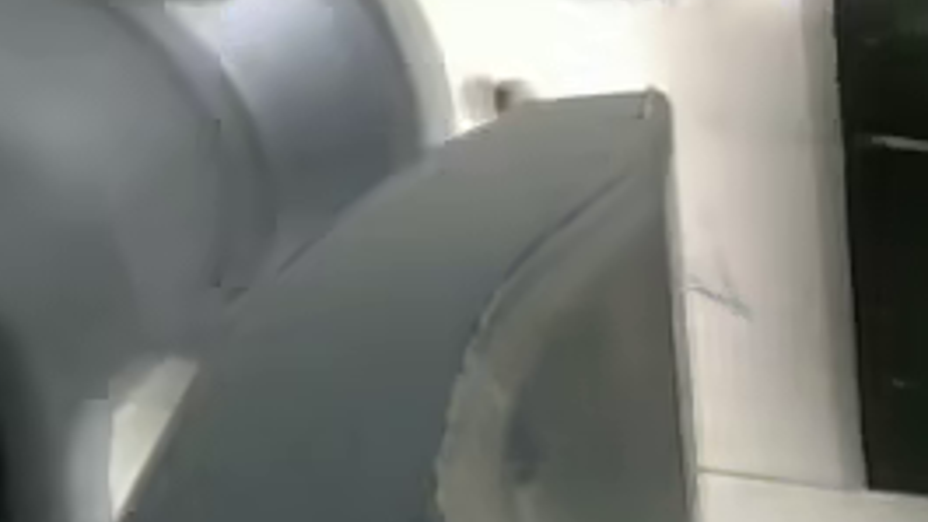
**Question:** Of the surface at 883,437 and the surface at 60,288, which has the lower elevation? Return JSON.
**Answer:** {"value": "surface at 883,437"}

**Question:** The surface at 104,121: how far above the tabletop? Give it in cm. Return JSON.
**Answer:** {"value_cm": 4.4}

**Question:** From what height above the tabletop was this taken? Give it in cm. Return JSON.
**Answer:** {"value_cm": 17.9}

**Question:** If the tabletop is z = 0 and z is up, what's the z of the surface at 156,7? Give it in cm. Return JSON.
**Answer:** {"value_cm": 2.3}

